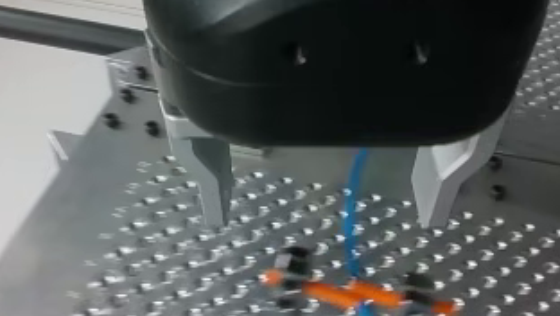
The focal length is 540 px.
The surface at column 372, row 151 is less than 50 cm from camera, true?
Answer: Yes
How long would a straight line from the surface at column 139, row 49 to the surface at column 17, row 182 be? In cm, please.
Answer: Approx. 94.9 cm
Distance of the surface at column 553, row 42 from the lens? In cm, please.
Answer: Approx. 52.6 cm
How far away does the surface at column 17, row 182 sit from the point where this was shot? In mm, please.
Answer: Approx. 1286 mm
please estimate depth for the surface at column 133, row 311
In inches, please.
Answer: Approx. 11.1 in
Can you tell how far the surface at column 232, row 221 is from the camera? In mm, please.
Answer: Approx. 330 mm
